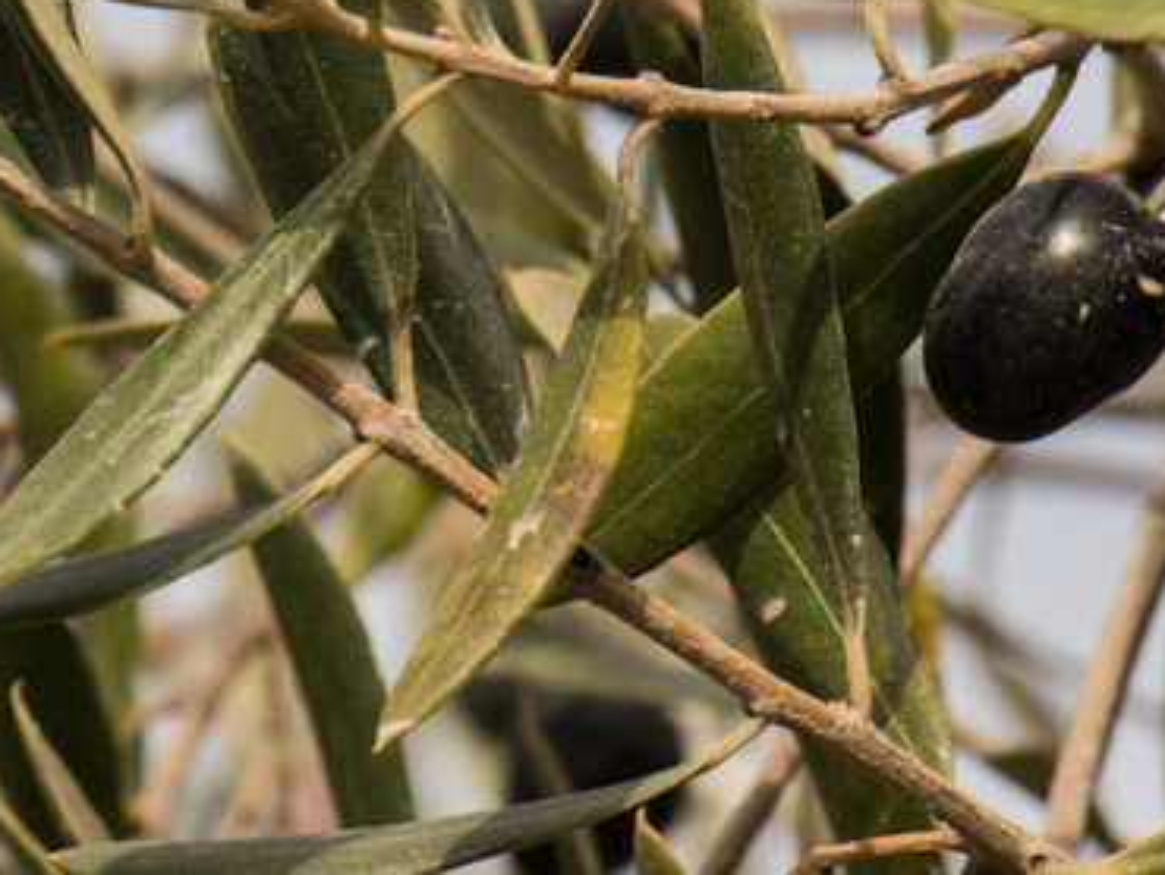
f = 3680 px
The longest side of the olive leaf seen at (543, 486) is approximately 0.043 metres.
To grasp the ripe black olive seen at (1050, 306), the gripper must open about 0.018 metres.
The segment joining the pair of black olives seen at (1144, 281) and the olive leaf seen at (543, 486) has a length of 0.059 metres.
